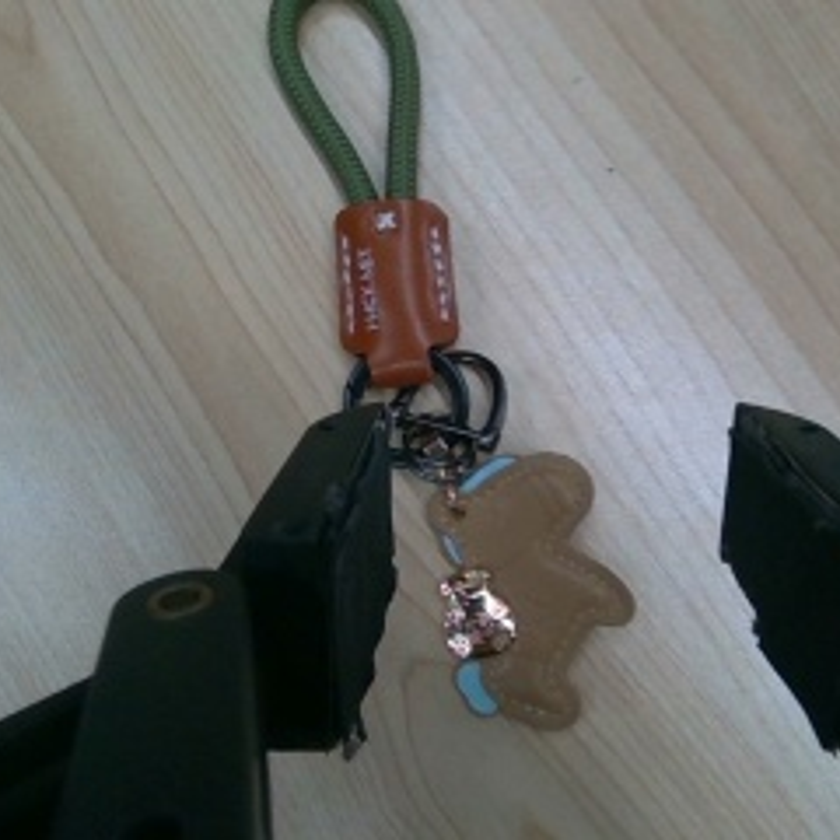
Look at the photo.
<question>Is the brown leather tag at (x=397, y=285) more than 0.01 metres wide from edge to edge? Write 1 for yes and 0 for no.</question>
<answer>1</answer>
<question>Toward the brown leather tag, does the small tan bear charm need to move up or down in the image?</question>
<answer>up</answer>
